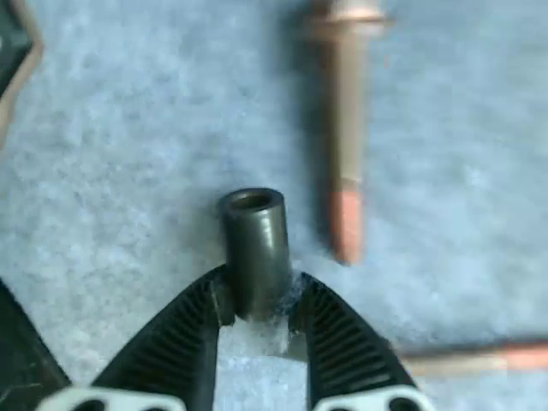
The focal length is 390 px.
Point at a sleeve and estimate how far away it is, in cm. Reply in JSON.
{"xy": [254, 239], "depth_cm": 9.9}
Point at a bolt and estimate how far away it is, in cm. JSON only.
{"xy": [345, 128], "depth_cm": 9.3}
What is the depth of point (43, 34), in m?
0.093
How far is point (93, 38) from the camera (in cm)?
9.4
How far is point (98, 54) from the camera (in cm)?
9.5
